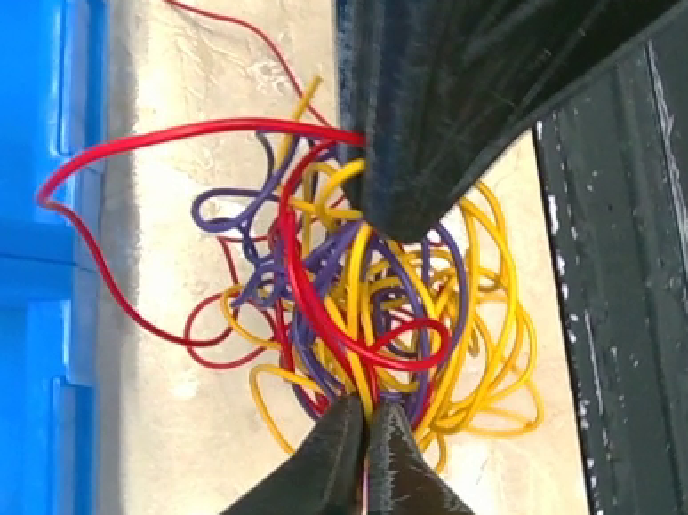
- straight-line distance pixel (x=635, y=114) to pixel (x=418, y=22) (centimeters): 26.8
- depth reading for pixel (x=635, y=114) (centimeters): 32.4
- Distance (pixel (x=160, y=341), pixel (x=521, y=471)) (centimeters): 16.9
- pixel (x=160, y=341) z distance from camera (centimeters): 30.2
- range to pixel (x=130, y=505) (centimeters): 29.2
